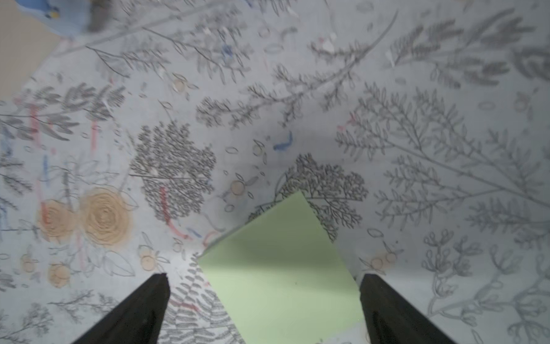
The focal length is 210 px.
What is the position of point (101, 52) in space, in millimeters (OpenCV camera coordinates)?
(-118, -76, 133)

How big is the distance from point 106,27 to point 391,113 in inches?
7.52

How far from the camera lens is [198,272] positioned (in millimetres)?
139

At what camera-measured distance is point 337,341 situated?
0.448 ft

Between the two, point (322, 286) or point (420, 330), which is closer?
point (420, 330)

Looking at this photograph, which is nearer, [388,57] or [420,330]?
[420,330]

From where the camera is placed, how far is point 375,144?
126mm

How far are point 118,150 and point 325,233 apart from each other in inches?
5.72

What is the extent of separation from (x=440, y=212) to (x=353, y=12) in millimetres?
120

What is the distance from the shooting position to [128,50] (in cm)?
13.1

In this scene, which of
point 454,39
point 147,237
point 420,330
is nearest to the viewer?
point 420,330

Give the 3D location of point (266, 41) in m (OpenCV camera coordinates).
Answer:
(-0.005, -0.075, 0.126)

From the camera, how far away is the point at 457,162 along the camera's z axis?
12.4 cm

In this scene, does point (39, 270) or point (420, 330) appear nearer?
point (420, 330)

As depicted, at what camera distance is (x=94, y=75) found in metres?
0.134

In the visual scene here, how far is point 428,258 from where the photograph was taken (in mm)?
129

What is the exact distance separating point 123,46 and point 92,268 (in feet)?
0.482

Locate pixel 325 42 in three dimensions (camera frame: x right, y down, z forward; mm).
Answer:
(30, -72, 123)

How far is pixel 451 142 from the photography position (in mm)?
123

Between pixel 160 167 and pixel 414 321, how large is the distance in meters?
0.147

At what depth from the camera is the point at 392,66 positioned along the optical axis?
12.2cm

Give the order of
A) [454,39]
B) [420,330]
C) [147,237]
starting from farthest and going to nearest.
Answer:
1. [147,237]
2. [454,39]
3. [420,330]

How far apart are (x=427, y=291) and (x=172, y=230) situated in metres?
0.165
